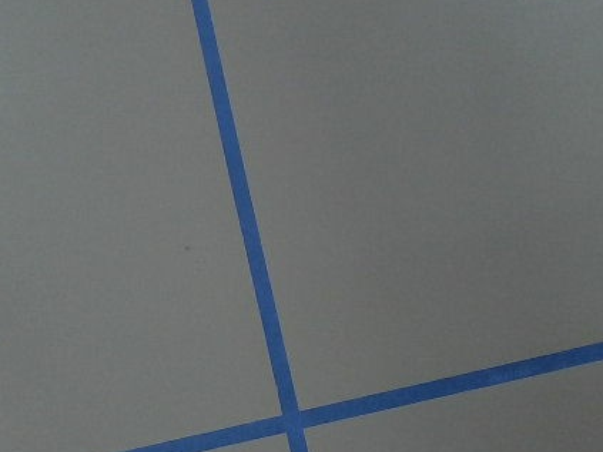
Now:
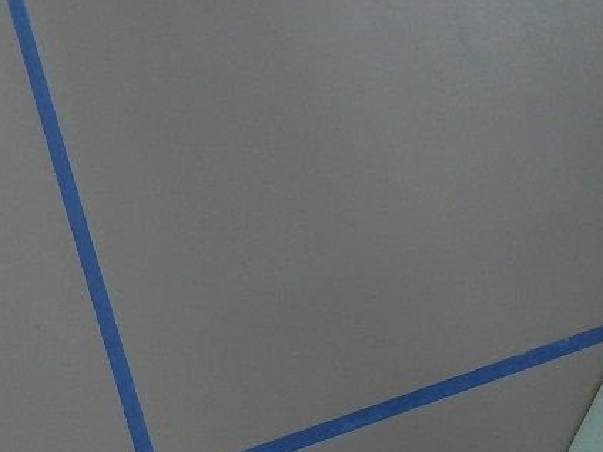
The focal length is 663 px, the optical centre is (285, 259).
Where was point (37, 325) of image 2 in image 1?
[185, 247]
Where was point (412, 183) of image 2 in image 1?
[587, 127]
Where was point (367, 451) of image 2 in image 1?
[513, 406]
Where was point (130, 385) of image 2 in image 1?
[273, 315]
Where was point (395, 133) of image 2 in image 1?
[573, 71]
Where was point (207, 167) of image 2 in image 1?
[366, 96]
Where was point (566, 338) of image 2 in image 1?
out of view
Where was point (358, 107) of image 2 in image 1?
[534, 41]
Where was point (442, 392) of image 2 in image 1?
[601, 354]
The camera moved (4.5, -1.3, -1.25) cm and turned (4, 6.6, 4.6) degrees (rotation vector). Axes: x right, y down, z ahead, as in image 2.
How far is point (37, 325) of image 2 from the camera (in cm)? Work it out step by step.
Same point in image 1: (185, 247)
Lens distortion: small
Without the rotation = (185, 247) rotated by (-4, -6.6, -4.6) degrees = (106, 305)
Parallax in x = 106 - 37 = 69 px
Pixels from centre = 106 - 285 = -179 px
Depth = (focal length * move right - pixels from centre * move ahead) / parallax = (663 * 4.5 - (-179) * (-1.25)) / 69 = (2983.5 - 223.75) / 69 = 2759.75 / 69 = 40.0 cm
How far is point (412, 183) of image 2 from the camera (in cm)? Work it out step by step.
Same point in image 1: (587, 127)
Lens distortion: small
Without the rotation = (587, 127) rotated by (-4, -6.6, -4.6) degrees = (487, 160)
Parallax in x = 487 - 412 = 75 px
Pixels from centre = 487 - 285 = 202 px
Depth = (focal length * move right - pixels from centre * move ahead) / parallax = (663 * 4.5 - 202 * (-1.25)) / 75 = (2983.5 - (-252.5)) / 75 = 3236 / 75 = 43.1 cm
